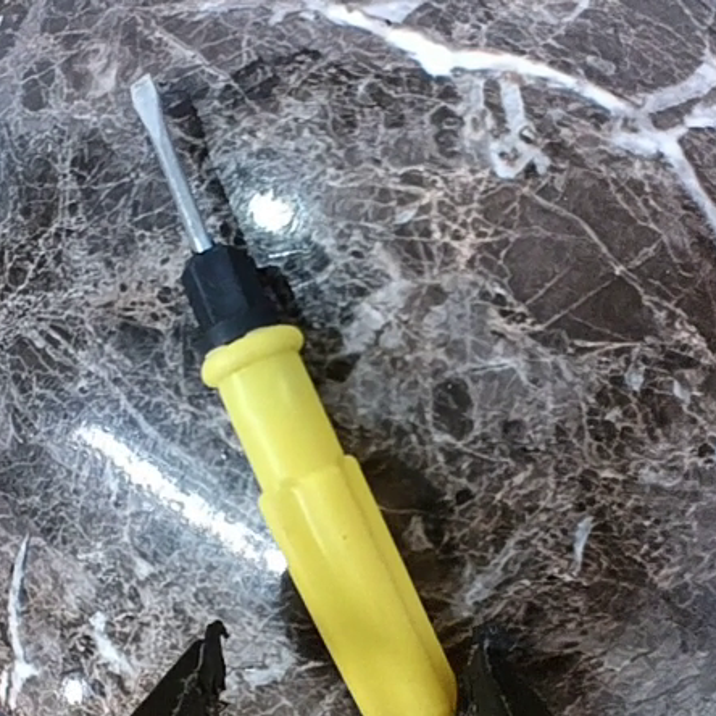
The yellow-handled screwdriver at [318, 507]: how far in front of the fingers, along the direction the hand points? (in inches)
around 0.4 inches

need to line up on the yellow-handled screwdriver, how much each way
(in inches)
left: 0.2 inches; up: 1.3 inches

